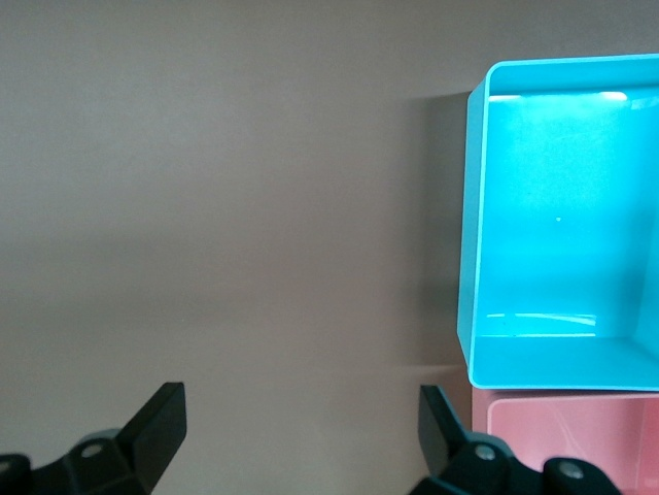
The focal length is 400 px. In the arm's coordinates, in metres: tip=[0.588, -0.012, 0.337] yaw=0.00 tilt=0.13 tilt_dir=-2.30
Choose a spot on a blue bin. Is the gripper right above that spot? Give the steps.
Blue bin: pixel (561, 363)
Going straight down, the gripper lands at: (343, 241)
Error right in the picture ≈ 0.247 m
Error up in the picture ≈ -0.129 m
Picture right, in the arm's axes = (cos(yaw), sin(yaw)) = (cos(0.00), sin(0.00)) = (1.000, 0.000)
Picture up, in the arm's axes = (-sin(yaw), cos(yaw)) = (0.000, 1.000)
Move = error right · picture right + error up · picture up = 0.247 · (1.000, 0.000) + (-0.129) · (0.000, 1.000) = (0.247, -0.129) m
Goal = tip + move = (0.588, -0.012) + (0.247, -0.129) = (0.835, -0.141) m
Length of the move = √(0.247² + (-0.129)²) = 0.279 m
Lined up (within 0.02 m)? 0.279 ≥ 0.02, so no
